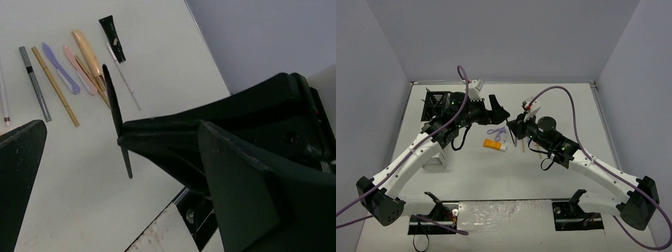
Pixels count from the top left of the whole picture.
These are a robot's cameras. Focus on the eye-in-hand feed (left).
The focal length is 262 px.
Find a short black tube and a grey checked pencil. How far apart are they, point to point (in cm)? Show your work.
Short black tube: at (113, 39), depth ≈ 52.5 cm
Grey checked pencil: at (35, 84), depth ≈ 41.9 cm
Difference in the image plane ≈ 15.1 cm
Depth difference = 52.5 − 41.9 = 10.6 cm
Distance = √(difference in the image plane² + depth difference²) = √(15.1² + 10.6²) = 18.4 cm
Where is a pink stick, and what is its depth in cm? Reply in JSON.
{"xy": [81, 70], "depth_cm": 47.2}
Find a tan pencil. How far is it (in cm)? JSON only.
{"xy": [55, 87], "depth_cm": 43.8}
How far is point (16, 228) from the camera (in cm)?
11.3
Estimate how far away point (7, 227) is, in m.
0.105
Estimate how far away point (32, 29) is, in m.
0.441
